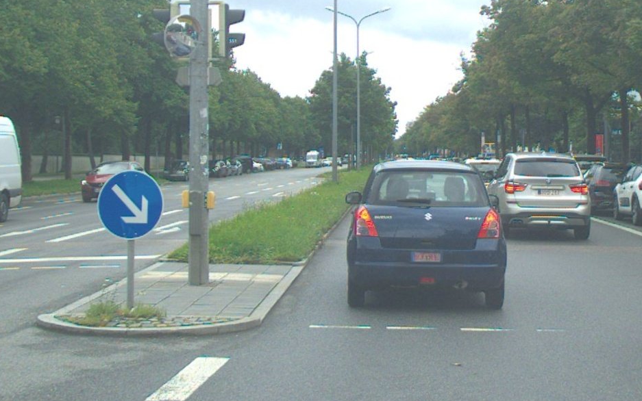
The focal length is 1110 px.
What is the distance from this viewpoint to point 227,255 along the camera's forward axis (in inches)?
616

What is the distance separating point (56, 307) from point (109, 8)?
57.4 m

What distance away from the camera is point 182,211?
1010 centimetres

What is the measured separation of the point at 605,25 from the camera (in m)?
33.3

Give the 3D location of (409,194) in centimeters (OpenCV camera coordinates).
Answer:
(90, -5, 1121)

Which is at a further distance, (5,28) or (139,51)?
(139,51)

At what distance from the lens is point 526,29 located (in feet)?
153

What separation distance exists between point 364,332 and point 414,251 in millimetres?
1136

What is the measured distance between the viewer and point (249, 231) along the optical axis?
1699 centimetres

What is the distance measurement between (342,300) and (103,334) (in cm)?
336

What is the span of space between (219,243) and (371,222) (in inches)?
212

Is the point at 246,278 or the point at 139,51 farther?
the point at 139,51

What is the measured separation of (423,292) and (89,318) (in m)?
3.38

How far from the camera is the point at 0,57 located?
139 ft

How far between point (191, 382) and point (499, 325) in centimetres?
388

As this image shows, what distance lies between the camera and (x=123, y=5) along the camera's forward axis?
66280 millimetres

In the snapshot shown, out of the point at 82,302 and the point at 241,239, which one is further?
the point at 241,239

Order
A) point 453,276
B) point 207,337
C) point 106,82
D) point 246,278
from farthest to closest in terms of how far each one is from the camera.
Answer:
point 106,82
point 246,278
point 453,276
point 207,337

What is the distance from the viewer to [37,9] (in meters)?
48.8

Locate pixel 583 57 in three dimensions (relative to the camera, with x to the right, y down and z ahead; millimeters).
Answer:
(9664, -5024, 39999)

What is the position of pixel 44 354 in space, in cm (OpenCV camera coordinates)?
(-210, 112, 877)

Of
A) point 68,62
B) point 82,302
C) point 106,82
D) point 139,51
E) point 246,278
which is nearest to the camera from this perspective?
point 82,302

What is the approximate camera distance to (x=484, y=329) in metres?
10.1
